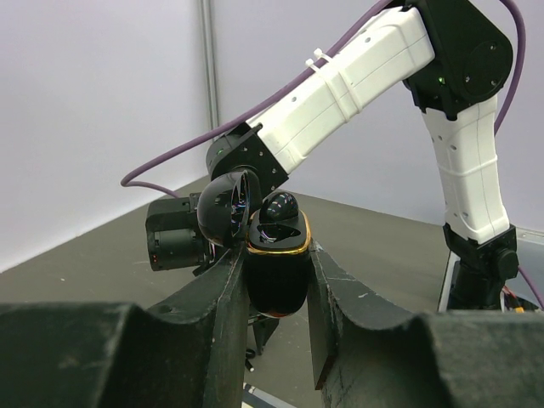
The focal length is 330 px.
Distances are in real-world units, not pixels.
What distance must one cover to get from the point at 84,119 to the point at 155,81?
0.703 ft

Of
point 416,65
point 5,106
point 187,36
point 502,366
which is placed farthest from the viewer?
point 187,36

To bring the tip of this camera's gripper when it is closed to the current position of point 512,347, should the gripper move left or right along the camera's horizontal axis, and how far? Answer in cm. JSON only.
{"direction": "right", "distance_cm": 2.1}

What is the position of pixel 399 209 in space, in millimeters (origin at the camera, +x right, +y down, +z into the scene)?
(312, 13, 843)

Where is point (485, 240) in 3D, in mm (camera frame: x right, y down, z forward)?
(274, 48, 430)

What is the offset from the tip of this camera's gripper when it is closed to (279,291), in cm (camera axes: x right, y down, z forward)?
(0.0, 0.8, -4.5)

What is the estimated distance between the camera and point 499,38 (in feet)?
0.980

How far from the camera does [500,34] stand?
0.297 meters

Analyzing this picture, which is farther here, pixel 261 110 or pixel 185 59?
pixel 185 59

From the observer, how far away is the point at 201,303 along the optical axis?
0.079 m

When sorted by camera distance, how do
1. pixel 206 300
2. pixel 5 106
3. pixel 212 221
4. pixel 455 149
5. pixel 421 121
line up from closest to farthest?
pixel 206 300 → pixel 212 221 → pixel 455 149 → pixel 5 106 → pixel 421 121

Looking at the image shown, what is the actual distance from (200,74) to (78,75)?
364mm

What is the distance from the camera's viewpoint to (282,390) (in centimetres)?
39.7

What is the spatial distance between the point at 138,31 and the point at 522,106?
0.850m

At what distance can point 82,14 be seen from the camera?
2.164ft

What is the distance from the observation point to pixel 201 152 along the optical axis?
3.441ft

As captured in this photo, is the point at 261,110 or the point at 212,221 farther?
the point at 261,110

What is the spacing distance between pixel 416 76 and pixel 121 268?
572mm

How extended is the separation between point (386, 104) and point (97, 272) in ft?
2.305

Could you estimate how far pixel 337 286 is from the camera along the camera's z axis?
0.092 metres

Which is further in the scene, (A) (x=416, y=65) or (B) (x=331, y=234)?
(B) (x=331, y=234)

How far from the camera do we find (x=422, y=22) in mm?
292

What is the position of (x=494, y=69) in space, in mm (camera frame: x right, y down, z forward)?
(206, -128, 310)

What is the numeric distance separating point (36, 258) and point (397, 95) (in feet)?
2.718

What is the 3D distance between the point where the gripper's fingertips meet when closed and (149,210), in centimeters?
21.2

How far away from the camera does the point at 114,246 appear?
0.683m

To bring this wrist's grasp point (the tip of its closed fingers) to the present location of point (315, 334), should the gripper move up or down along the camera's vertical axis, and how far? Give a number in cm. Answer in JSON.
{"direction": "down", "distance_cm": 1.9}
